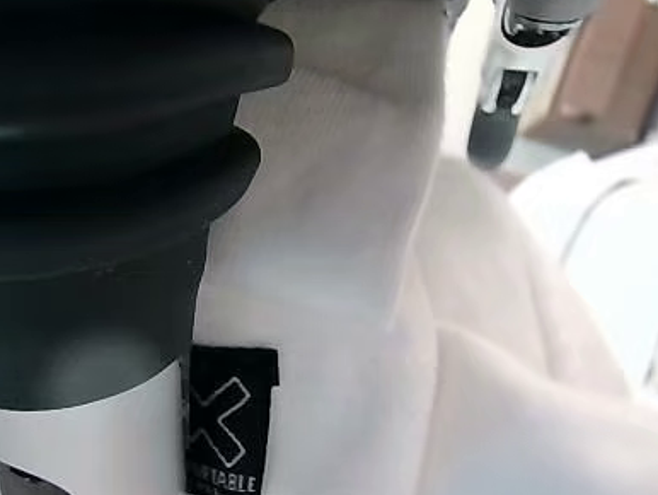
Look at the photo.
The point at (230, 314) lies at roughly 7.7 centimeters from the camera.
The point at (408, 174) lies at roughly 7.9 centimeters from the camera.
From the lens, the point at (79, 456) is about 6.2 centimeters away.
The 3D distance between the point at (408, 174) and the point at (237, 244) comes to 2.6 centimeters.
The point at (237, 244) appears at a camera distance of 7.5 centimeters.
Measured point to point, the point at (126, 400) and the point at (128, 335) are 1.0 centimeters apart.
